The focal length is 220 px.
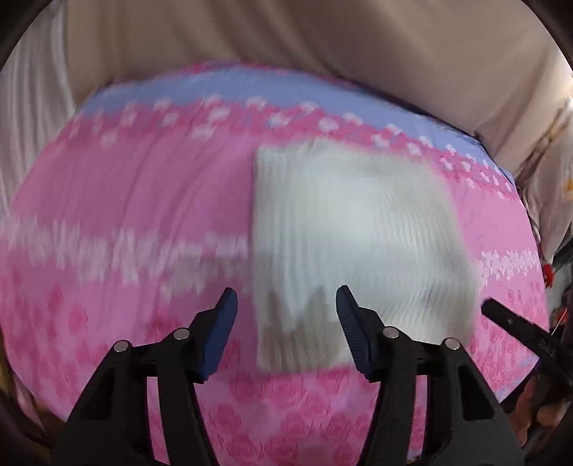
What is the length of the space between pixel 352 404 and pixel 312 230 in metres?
0.168

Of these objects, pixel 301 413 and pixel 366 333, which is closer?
pixel 366 333

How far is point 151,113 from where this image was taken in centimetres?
29.6

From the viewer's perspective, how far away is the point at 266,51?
0.441 m

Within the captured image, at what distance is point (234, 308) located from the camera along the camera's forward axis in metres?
0.107

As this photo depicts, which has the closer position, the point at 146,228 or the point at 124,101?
the point at 146,228

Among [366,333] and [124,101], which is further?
[124,101]

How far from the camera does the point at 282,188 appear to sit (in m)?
0.182

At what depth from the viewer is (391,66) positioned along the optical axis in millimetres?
387

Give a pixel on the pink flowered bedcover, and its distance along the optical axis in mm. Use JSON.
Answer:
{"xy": [125, 201], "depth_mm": 210}

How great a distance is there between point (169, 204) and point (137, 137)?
0.163 m

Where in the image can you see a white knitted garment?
(355,244)

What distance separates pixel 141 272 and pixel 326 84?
521mm

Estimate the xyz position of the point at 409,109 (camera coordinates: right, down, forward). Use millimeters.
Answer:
(332, -337, 455)

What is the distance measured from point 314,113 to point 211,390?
0.418 meters

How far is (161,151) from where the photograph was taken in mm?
254

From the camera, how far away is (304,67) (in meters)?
0.482

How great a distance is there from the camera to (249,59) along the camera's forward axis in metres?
0.469

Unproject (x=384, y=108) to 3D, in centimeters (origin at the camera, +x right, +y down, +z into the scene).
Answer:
(23.3, -30.1, 42.1)

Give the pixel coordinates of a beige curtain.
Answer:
(322, 43)
